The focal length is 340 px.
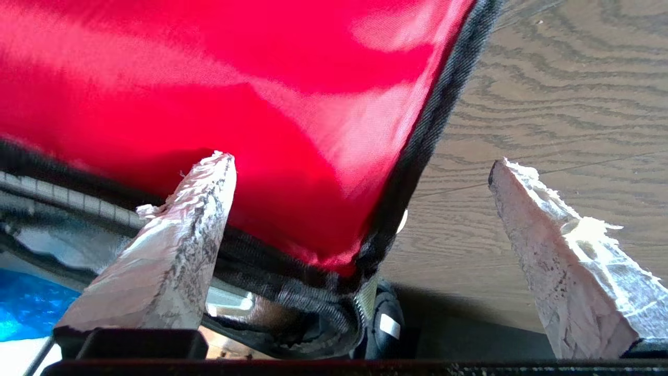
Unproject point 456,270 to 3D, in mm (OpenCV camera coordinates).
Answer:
(145, 94, 396)

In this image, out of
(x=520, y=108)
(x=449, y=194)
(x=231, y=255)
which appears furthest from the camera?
(x=449, y=194)

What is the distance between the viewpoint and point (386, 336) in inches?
18.25

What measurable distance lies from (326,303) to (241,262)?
0.038 meters

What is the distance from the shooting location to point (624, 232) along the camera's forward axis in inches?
10.75

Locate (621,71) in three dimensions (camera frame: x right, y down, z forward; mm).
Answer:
(154, -64, 177)

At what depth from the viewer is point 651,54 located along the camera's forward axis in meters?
0.168

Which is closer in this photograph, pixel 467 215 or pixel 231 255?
pixel 231 255

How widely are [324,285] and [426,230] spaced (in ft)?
0.752

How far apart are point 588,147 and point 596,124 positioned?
0.019 meters

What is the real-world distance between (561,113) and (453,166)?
0.080 meters

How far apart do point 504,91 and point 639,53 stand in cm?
6.2

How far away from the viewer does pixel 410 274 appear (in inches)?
17.25

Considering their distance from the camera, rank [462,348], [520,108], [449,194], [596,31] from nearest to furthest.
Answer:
[596,31] → [520,108] → [449,194] → [462,348]

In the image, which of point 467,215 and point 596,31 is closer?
point 596,31

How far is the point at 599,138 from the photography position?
0.211m

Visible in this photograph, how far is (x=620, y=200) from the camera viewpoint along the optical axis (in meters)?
0.248

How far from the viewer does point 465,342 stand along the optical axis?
17.21 inches

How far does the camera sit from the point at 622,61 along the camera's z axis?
0.173m

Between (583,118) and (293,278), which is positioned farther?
(583,118)

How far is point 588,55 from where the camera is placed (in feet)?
0.576

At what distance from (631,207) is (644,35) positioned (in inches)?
5.73

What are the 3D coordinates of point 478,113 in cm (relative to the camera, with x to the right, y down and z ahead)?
(9.5, -5.1, 22.0)
